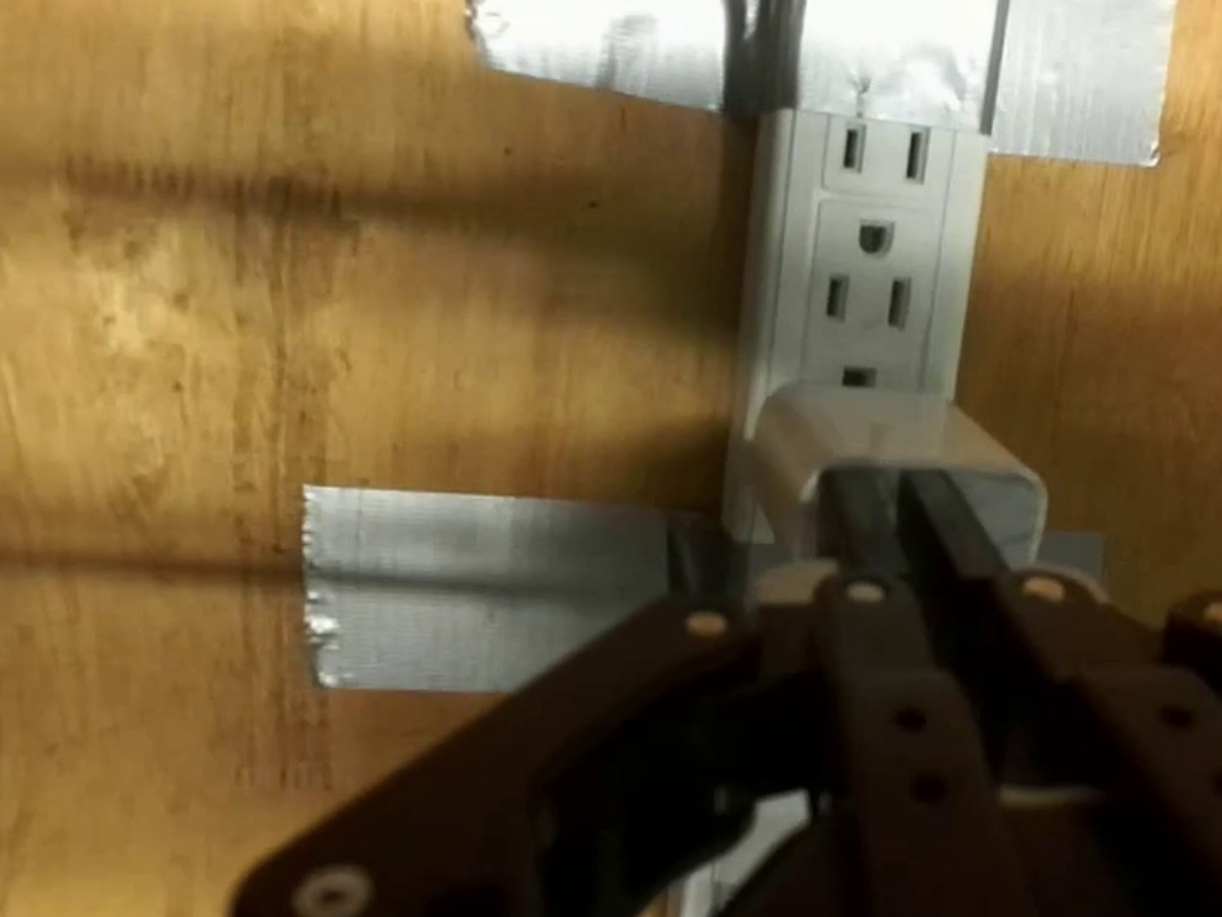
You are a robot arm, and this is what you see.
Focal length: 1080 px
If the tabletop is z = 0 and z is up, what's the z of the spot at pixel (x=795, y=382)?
Approx. 2.7 cm.
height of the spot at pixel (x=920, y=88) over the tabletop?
Approx. 2.9 cm.
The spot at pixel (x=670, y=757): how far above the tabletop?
Approx. 14.1 cm.
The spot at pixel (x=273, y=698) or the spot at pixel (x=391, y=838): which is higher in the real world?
The spot at pixel (x=391, y=838).
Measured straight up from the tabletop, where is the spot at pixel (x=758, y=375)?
Approx. 2.6 cm.
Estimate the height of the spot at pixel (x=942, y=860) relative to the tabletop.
Approx. 17.8 cm.
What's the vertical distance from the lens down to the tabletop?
Approx. 24.5 cm.
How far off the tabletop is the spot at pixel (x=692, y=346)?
Approx. 0.0 cm.
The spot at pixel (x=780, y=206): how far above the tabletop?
Approx. 2.7 cm.
